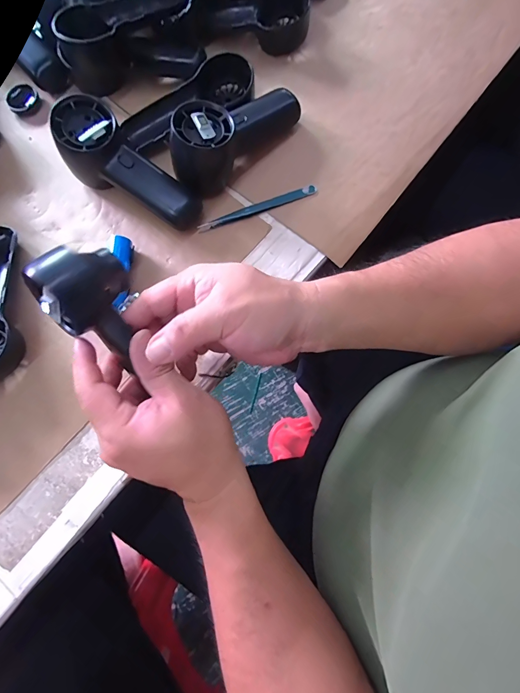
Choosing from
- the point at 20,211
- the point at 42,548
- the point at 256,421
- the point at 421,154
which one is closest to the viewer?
the point at 42,548

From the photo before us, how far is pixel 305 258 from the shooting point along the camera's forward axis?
34.3 cm

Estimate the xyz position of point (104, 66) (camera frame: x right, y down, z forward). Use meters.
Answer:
(-0.165, -0.295, 0.336)

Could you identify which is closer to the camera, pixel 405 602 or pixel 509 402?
pixel 405 602

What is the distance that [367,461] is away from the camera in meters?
0.31

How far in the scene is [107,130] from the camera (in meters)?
0.29

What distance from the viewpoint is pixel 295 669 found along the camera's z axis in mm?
225

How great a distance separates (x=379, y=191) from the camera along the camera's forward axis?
35.8cm

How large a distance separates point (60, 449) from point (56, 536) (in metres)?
0.07

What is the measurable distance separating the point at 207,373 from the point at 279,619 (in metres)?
0.19

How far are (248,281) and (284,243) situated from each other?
138 mm

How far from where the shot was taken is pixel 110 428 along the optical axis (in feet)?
0.70

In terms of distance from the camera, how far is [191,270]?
0.25 metres

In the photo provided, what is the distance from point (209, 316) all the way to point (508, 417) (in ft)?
0.69

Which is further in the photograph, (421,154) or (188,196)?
(421,154)

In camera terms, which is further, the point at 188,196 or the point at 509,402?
the point at 188,196

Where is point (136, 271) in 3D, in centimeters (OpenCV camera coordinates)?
(-12.5, -7.7, 33.0)

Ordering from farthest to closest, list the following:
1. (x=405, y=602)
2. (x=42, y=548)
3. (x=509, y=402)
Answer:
(x=42, y=548) → (x=509, y=402) → (x=405, y=602)

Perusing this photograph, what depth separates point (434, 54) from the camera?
0.40m

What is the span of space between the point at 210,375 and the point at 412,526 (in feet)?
0.65

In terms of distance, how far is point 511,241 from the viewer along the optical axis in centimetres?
27.0

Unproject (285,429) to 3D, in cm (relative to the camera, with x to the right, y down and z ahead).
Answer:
(7.0, 24.2, 100.3)

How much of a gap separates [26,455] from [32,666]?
0.830 ft
